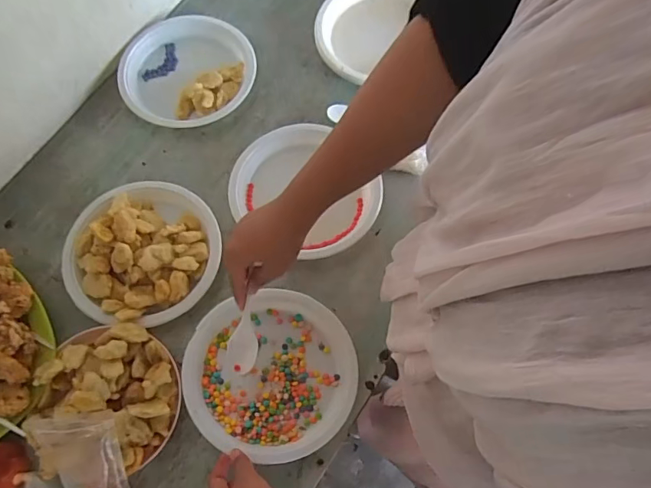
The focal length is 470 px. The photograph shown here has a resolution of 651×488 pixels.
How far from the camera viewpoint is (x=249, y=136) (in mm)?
705

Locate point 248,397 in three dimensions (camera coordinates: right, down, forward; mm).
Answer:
(-96, 188, 549)

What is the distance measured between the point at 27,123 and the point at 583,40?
68.7 cm

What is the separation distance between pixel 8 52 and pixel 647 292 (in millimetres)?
683

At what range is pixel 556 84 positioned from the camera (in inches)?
8.15

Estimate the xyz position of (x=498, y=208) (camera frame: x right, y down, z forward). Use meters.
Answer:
(0.079, -0.015, 0.224)

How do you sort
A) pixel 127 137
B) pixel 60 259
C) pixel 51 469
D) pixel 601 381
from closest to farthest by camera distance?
pixel 601 381 < pixel 51 469 < pixel 60 259 < pixel 127 137

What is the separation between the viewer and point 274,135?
0.688 m

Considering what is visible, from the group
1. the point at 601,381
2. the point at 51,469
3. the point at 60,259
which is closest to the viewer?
the point at 601,381

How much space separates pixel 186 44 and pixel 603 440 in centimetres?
78.3

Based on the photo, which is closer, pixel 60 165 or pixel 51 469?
pixel 51 469

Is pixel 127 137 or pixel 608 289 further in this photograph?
pixel 127 137

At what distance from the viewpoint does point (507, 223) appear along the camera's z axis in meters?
0.221

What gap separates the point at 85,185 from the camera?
66.5cm

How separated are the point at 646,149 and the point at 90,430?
501 millimetres

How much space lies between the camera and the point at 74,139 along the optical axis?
0.699 m

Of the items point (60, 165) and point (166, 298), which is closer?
point (166, 298)

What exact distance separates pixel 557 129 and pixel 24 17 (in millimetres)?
619

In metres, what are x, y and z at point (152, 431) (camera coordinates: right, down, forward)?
(-0.200, 0.218, 0.509)

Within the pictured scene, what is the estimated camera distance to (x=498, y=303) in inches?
8.70

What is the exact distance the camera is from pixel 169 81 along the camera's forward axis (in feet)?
2.487

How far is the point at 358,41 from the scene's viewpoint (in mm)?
776

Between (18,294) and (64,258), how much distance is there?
79mm
